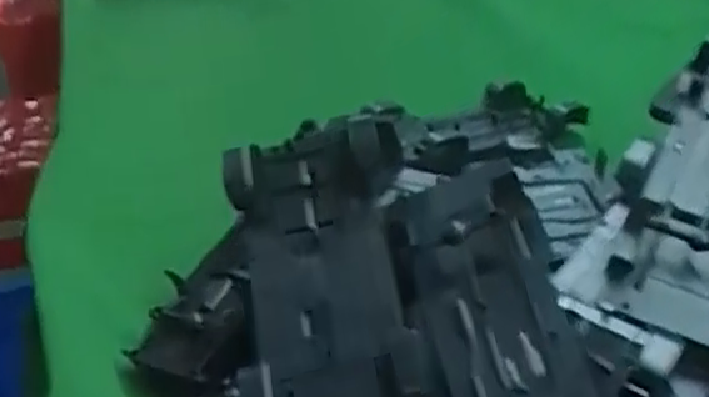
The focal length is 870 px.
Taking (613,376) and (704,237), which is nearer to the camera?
(613,376)

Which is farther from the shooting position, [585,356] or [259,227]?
[259,227]

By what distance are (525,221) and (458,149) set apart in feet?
0.605

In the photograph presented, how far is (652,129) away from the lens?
19.99 inches

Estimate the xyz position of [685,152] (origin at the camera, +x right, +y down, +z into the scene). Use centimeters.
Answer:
(18.0, -2.5, 47.1)

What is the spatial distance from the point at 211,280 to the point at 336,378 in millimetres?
106

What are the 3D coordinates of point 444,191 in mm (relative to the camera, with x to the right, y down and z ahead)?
(46, -3, 439)

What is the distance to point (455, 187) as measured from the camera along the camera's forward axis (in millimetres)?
440

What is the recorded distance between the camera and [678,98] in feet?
1.617

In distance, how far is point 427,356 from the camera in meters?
0.369

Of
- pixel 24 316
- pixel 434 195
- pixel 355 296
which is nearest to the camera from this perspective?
pixel 355 296

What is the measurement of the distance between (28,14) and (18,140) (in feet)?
2.964

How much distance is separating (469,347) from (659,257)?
0.130 m

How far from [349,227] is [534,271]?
95 mm

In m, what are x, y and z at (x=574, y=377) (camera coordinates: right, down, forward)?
(0.091, 0.074, 0.358)

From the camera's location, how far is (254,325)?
16.23 inches

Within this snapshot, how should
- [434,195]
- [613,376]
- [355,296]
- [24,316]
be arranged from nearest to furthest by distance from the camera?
[613,376]
[355,296]
[434,195]
[24,316]

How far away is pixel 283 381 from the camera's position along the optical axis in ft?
1.259

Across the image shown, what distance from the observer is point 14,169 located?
123.3cm

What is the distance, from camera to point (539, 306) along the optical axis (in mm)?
378

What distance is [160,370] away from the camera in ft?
1.419

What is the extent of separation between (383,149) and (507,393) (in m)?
0.153
